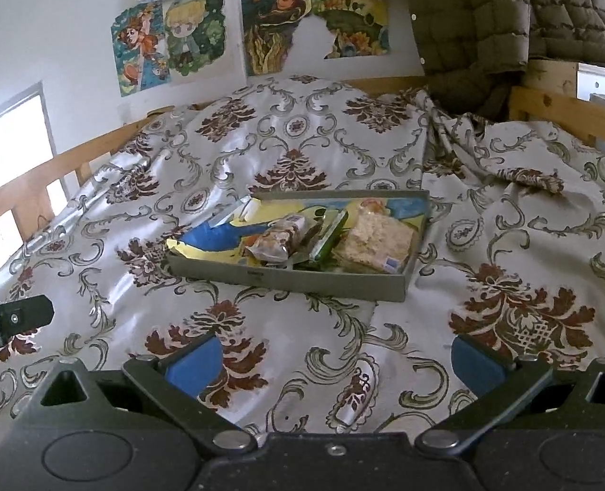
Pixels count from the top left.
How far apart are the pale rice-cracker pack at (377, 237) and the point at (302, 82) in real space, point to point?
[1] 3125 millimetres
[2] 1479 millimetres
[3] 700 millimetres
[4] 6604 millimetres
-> 3
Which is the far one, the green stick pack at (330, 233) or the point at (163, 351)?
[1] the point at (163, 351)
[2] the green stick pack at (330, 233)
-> 2
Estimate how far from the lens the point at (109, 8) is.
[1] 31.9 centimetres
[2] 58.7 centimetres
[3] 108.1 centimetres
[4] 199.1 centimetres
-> 3
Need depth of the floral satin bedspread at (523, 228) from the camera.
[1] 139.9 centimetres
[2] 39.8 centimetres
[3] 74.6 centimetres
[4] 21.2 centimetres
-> 2
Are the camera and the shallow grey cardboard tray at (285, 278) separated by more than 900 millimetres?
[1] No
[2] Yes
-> 1
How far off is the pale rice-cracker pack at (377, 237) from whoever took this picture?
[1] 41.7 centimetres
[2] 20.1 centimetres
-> 1
